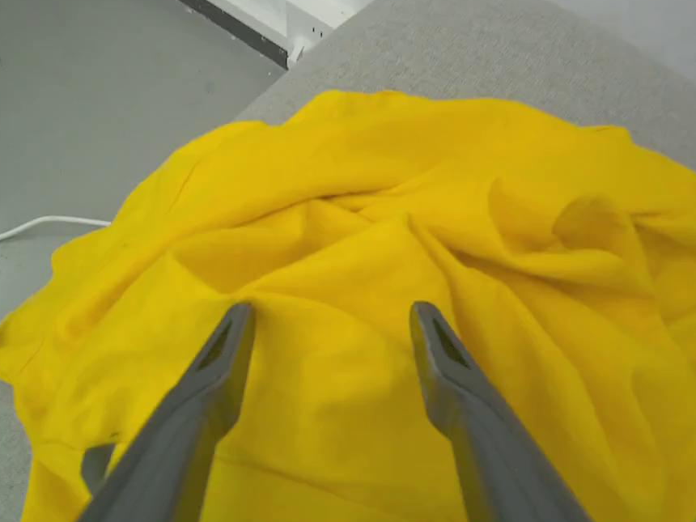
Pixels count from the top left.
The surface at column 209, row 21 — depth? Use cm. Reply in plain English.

Along the camera's viewing axis, the surface at column 209, row 21 is 91 cm out.

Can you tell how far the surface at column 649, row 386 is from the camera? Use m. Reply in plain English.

The surface at column 649, row 386 lies at roughly 0.14 m from the camera.

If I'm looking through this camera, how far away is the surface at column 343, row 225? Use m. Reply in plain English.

The distance between the lens and the surface at column 343, row 225 is 0.17 m.

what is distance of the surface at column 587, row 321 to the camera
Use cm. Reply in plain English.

Relative to the camera, the surface at column 587, row 321 sits at a depth of 15 cm.

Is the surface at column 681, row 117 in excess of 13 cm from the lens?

Yes.

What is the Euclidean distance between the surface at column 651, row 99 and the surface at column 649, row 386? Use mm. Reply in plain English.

The distance of the surface at column 651, row 99 from the surface at column 649, row 386 is about 235 mm.

